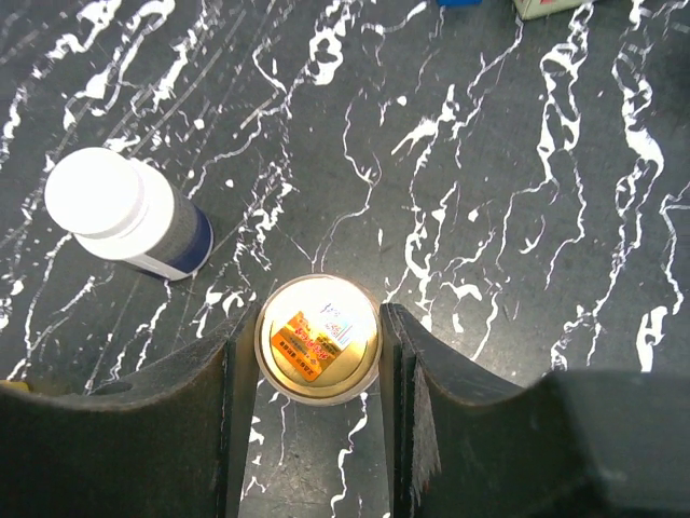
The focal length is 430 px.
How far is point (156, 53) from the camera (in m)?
0.294
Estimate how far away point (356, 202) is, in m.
0.267
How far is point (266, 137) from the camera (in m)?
0.278
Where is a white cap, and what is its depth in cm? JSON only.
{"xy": [94, 189], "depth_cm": 17.9}
